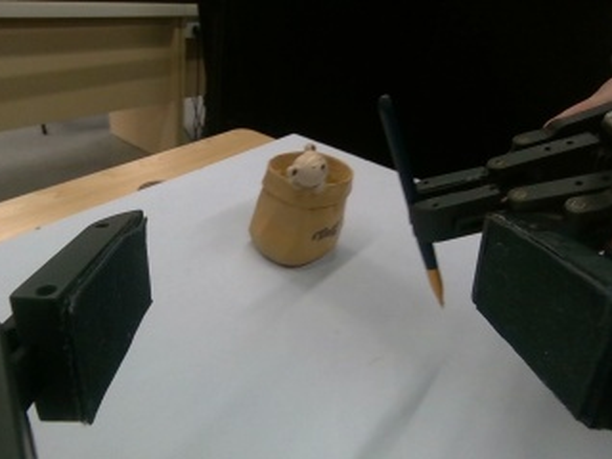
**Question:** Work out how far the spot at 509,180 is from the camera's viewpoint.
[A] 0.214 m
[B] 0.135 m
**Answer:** [A] 0.214 m

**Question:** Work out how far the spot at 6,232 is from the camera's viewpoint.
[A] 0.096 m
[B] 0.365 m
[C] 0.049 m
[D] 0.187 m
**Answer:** [B] 0.365 m

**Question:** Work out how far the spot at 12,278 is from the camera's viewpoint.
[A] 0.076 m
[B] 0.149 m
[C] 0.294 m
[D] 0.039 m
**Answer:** [C] 0.294 m

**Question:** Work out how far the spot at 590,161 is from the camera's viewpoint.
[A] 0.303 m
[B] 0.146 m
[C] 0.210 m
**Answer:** [C] 0.210 m

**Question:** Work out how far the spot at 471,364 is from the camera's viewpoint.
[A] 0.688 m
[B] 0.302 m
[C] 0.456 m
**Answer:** [B] 0.302 m

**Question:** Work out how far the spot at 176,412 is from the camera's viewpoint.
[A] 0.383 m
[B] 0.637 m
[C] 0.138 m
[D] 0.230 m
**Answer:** [D] 0.230 m

